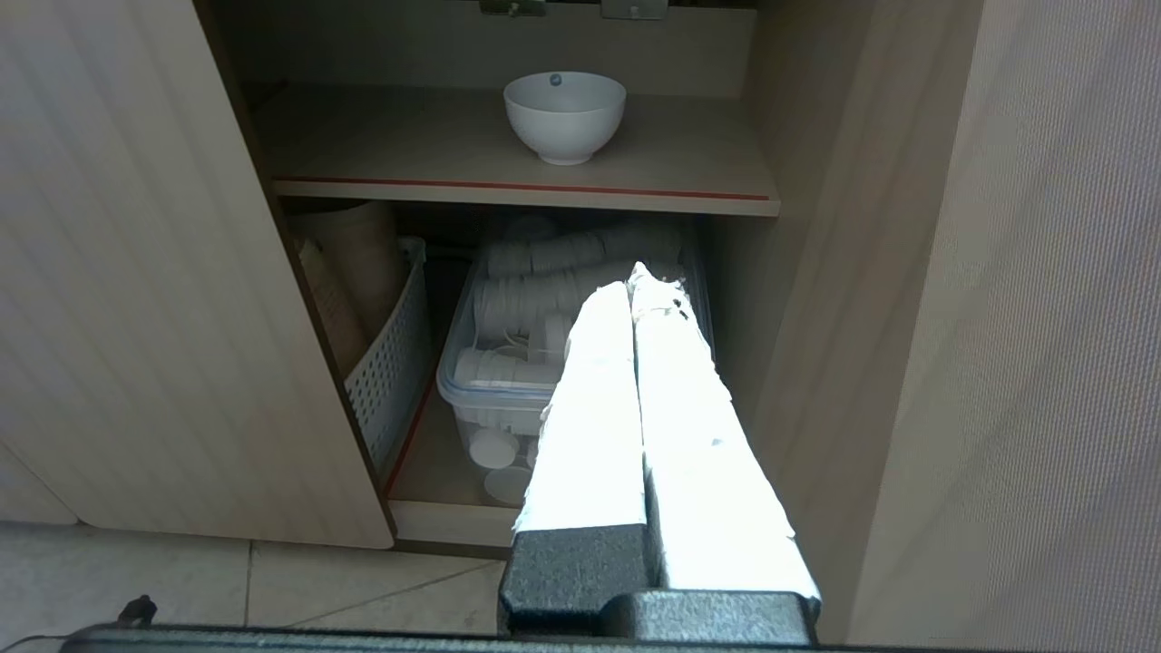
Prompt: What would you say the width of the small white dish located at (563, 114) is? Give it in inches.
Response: 4.2 in

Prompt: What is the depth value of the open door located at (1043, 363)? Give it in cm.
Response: 21.0 cm

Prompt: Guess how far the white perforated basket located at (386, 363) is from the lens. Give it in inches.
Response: 29.8 in

